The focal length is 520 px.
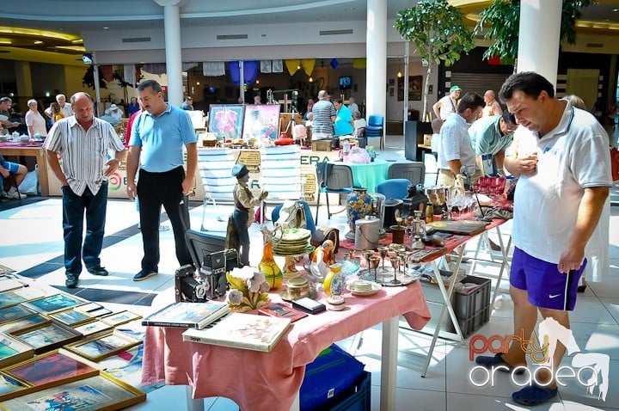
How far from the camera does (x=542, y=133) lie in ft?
8.11

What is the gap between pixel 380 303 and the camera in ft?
6.99

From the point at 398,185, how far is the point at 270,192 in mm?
2889

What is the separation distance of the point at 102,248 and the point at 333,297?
4.20 m

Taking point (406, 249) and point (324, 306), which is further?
point (406, 249)

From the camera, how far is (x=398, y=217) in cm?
298

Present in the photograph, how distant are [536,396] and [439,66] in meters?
16.4

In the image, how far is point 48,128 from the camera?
40.3 ft

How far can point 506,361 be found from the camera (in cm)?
298

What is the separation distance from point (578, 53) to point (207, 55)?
13.1 metres

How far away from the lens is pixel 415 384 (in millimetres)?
2859

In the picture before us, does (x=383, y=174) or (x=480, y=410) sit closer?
(x=480, y=410)

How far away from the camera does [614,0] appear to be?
12.0 meters

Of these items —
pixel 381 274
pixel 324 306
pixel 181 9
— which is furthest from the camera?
pixel 181 9

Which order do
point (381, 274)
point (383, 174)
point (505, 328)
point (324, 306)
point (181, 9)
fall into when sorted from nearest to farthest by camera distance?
1. point (324, 306)
2. point (381, 274)
3. point (505, 328)
4. point (383, 174)
5. point (181, 9)

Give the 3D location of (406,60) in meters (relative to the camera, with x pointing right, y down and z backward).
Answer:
(2.92, -4.37, -15.82)

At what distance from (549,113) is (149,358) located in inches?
80.0

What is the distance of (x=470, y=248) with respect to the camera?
5379 millimetres

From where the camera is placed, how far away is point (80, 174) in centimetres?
430

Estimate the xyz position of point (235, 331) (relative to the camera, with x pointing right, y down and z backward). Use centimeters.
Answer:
(-25, 43, -179)

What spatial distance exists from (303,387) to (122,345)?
5.34 feet

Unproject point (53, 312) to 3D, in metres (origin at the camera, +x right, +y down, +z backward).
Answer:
(-1.81, 0.76, -3.72)

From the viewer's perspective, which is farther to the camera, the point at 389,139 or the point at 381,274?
the point at 389,139
